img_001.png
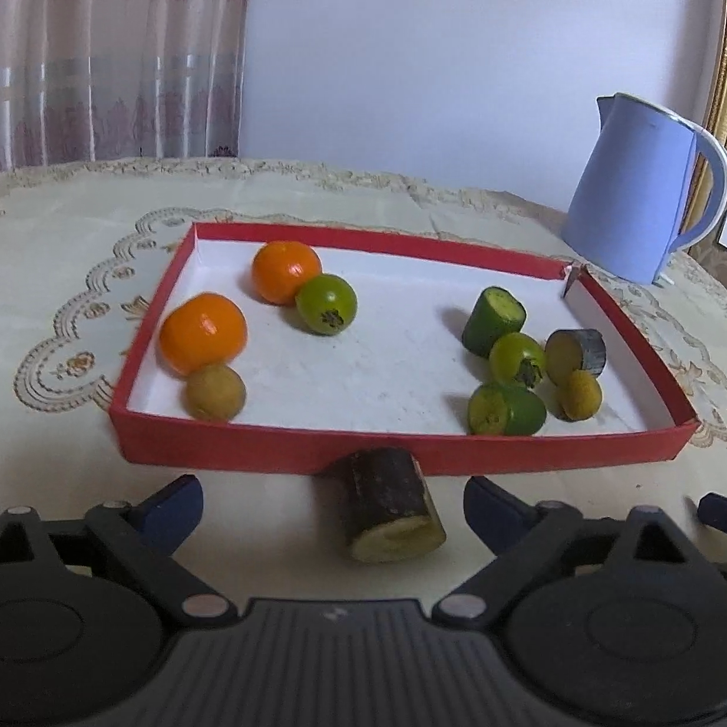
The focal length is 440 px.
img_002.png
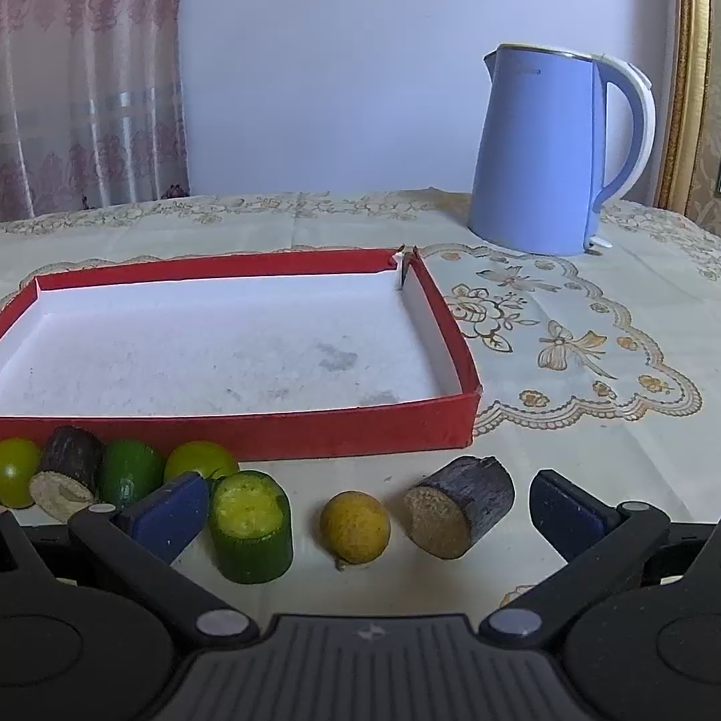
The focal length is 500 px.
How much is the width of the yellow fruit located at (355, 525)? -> 2.9 centimetres.
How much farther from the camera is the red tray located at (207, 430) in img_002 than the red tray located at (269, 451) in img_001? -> 5.4 centimetres.
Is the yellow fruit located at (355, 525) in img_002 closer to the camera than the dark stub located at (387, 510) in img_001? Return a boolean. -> False
